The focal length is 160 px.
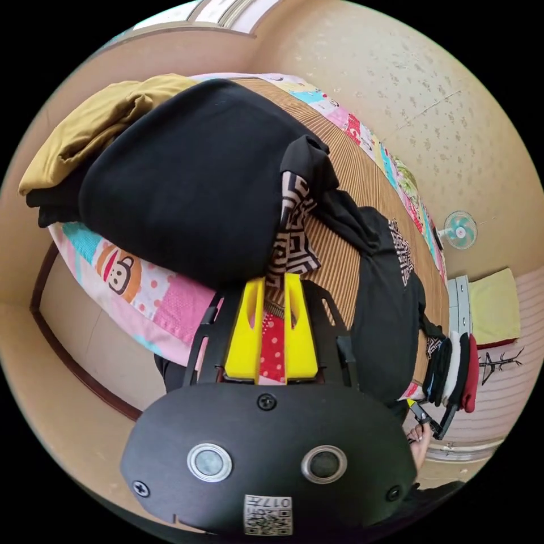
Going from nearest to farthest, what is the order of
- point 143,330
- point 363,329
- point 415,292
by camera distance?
point 143,330 < point 363,329 < point 415,292

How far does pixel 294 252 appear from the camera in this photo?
269 millimetres

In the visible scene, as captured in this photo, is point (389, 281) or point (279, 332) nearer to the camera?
point (279, 332)

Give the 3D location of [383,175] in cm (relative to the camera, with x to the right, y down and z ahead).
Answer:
(62.4, -58.5, 68.2)

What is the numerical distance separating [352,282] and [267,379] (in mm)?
268

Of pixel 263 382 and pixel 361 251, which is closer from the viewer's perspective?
pixel 263 382

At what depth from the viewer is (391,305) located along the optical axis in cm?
37.7

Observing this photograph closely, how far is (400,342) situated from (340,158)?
2.158 ft

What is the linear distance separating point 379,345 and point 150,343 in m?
0.478

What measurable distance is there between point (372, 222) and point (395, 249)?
0.130 meters

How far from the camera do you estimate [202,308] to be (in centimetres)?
19.9

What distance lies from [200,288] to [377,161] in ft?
3.829

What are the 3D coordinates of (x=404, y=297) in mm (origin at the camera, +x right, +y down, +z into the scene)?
(417, 64, 413)

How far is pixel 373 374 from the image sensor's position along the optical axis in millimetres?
317

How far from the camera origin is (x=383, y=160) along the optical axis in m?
0.861

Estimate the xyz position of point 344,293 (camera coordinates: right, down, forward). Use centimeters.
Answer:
(14.6, 3.5, 31.8)

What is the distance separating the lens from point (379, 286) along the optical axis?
14.74 inches

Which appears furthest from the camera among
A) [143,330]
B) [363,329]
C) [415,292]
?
[415,292]

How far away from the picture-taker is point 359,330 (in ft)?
1.057

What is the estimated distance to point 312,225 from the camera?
315 mm

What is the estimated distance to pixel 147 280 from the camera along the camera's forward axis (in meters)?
0.177

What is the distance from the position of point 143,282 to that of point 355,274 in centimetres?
40.7

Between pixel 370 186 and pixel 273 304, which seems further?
pixel 370 186
